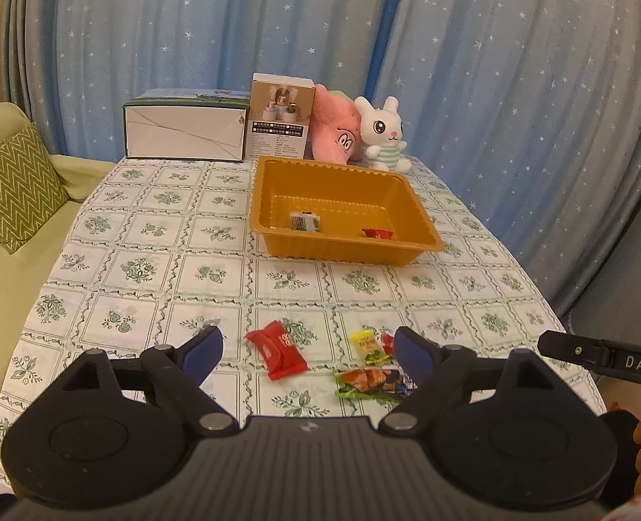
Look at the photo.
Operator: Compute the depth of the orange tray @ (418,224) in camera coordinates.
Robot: 47.5 cm
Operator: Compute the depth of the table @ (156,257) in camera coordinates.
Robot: 38.1 cm
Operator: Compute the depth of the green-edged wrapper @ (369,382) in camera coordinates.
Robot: 28.7 cm
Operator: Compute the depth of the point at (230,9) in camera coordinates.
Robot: 68.7 cm
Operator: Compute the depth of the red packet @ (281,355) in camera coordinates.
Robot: 29.0 cm
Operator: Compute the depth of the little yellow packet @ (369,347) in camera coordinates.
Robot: 33.0 cm
